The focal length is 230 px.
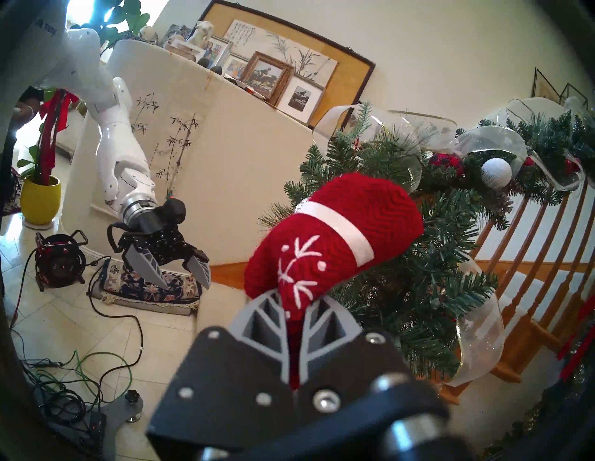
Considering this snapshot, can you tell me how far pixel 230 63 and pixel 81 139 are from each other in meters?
1.156

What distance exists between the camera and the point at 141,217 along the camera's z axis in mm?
374

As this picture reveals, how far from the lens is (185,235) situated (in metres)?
1.575

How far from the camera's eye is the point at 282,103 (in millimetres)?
1588

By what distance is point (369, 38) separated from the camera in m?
1.555

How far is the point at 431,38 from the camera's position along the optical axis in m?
1.516

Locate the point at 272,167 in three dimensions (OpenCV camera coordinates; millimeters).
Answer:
(-146, -433, 1586)

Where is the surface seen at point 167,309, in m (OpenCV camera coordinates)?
(-0.839, 0.541, 1.425)

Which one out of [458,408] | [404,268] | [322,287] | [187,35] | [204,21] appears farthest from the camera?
[187,35]

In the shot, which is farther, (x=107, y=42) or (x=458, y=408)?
(x=107, y=42)

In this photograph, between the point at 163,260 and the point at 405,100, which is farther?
the point at 405,100

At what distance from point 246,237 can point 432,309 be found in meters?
1.579

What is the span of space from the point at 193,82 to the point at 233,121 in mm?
324

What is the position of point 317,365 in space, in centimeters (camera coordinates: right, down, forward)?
(0.7, 4.2, 6.6)

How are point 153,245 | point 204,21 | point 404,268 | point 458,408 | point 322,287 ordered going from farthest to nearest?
point 204,21
point 458,408
point 153,245
point 404,268
point 322,287

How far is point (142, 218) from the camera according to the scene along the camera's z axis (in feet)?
1.217

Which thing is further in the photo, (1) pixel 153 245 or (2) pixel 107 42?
(2) pixel 107 42

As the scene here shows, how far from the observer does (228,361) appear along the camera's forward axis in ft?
0.206

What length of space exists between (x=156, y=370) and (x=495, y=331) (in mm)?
1396

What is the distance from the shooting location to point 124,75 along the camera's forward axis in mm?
1090

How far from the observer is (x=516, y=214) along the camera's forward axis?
618 mm

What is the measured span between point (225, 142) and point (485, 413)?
1909 millimetres

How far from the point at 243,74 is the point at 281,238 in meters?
1.856
